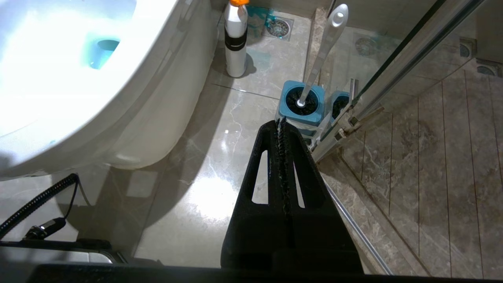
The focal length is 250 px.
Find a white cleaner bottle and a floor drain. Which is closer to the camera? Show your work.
White cleaner bottle: at (235, 39), depth: about 65.3 cm
Floor drain: at (278, 26), depth: about 90.2 cm
Compare the depths: 65.3 < 90.2
Closer to the camera: white cleaner bottle
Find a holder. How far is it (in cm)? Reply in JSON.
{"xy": [302, 103], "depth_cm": 59.9}
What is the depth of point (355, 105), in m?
0.40
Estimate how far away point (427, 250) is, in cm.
64.6
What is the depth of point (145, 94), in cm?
39.9
